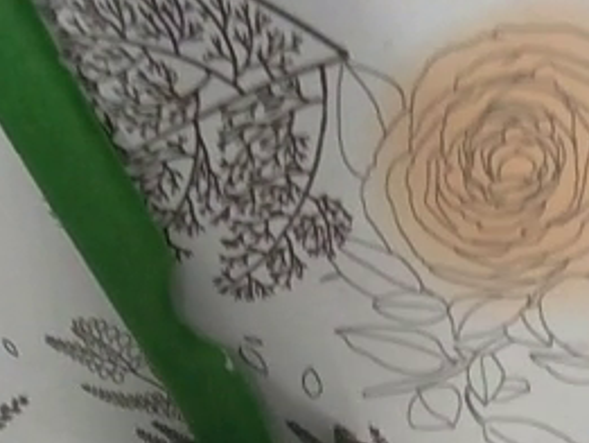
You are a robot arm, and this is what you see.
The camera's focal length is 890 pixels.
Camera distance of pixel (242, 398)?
5.6 inches.

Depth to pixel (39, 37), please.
4.7 inches.

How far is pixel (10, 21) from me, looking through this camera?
4.6 inches.

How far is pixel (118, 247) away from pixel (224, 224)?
0.6 inches.

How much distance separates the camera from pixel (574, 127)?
4.8 inches.

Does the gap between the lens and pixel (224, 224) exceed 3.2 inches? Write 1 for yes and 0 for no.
1

